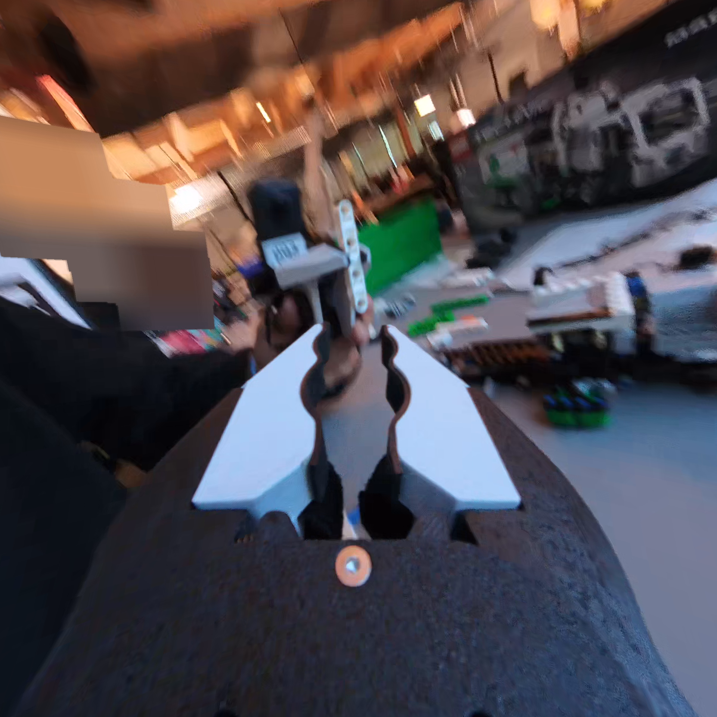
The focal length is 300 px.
what's the real distance the surface at x=692, y=36 to the surface at x=584, y=381
Answer in metres. Answer in a sentence.
The distance from the surface at x=692, y=36 to the surface at x=584, y=381 is 0.411m.
Tell me the distance from the viewpoint to the surface at x=458, y=171. Answer in metres. Answer in a sentence.
The photo places the surface at x=458, y=171 at a depth of 0.551m.
Find the distance between the surface at x=143, y=154 and the camera. Answer in metres. Answer in a sentence.
The distance from the camera to the surface at x=143, y=154 is 4.714m.
Which one is more in the foreground, the surface at x=542, y=46 or the surface at x=692, y=36? Answer in a sentence.
The nearer to the camera, of the surface at x=542, y=46 and the surface at x=692, y=36, is the surface at x=692, y=36.
Give the depth of the surface at x=126, y=84 relative to the camera. Answer in metres. Answer in a sentence.
Measured from the camera, the surface at x=126, y=84 is 2.958m away.
